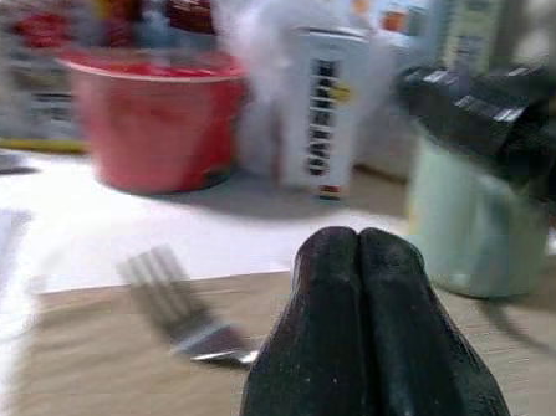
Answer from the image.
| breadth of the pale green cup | 7.6 centimetres |
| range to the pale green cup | 23.8 centimetres |
